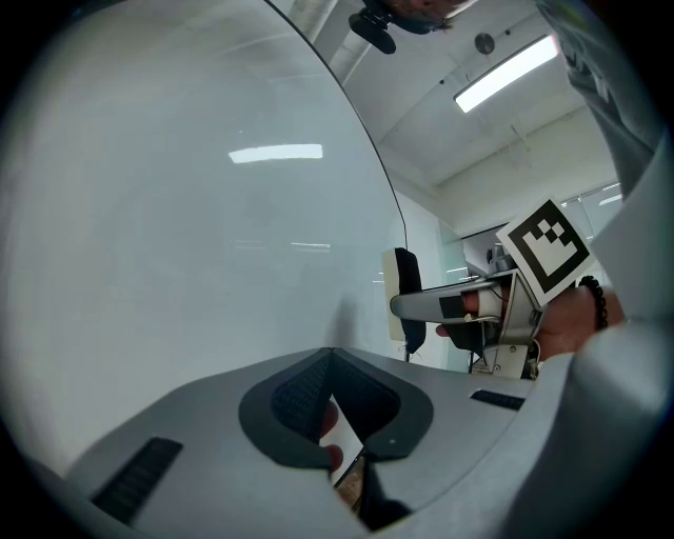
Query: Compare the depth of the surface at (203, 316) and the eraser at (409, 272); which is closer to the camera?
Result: The surface at (203, 316)
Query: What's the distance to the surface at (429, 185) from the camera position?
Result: Approx. 2.58m
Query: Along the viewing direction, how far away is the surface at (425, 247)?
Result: Approx. 1.69m
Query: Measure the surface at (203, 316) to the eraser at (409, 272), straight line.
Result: Approx. 0.19m
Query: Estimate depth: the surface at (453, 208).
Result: Approx. 2.53m
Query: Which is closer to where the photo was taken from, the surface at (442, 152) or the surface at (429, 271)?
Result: The surface at (429, 271)
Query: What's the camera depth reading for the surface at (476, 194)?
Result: Approx. 2.13m
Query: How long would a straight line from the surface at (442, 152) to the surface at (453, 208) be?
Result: Approx. 1.07m
